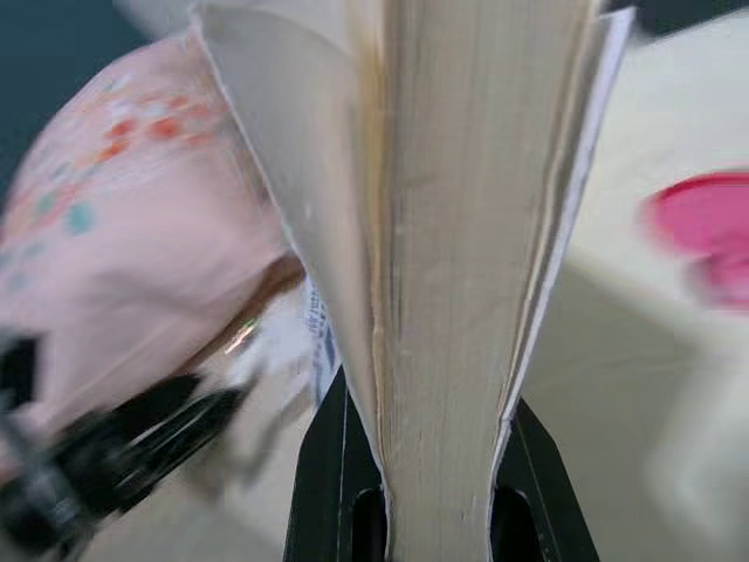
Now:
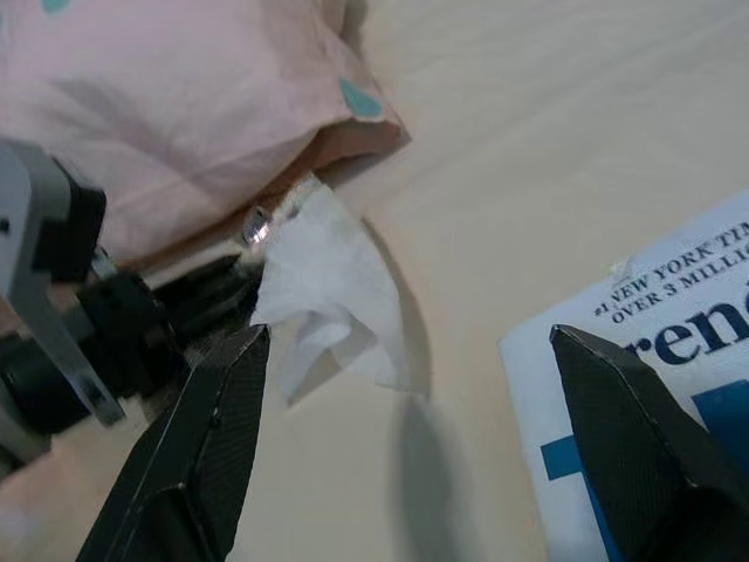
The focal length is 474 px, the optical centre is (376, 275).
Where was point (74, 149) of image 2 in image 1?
[107, 314]
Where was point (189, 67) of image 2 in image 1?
[179, 247]
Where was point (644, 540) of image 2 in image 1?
on the gripper
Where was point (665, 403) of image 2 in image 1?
on the gripper
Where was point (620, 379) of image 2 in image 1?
on the gripper
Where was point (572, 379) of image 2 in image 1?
on the gripper
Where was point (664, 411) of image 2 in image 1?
on the gripper
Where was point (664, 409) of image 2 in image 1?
on the gripper
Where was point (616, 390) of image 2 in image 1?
on the gripper
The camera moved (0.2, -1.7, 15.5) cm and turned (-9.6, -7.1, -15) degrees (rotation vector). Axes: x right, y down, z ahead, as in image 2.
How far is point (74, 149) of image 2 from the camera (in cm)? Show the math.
Same point in image 1: (107, 314)
Lens distortion: small
With the camera's turn undone = (107, 314) rotated by (9.6, 7.1, 15) degrees = (186, 175)
Disparity in x = 186 - 74 = 112 px
Pixels from centre = 186 - 376 = -190 px
Depth = (focal length * move right - pixels from centre * move ahead) / disparity = (474 * 0.2 - (-190) * 15.5) / 112 = (94.8 - (-2945)) / 112 = 3039.8 / 112 = 27.1 cm
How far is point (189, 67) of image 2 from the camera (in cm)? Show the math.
Same point in image 1: (179, 247)
Lens distortion: small
With the camera's turn undone = (179, 247) rotated by (9.6, 7.1, 15) degrees = (263, 127)
Disparity in x = 263 - 189 = 74 px
Pixels from centre = 263 - 376 = -113 px
Depth = (focal length * move right - pixels from centre * move ahead) / disparity = (474 * 0.2 - (-113) * 15.5) / 74 = (94.8 - (-1751.5)) / 74 = 1846.3 / 74 = 24.9 cm
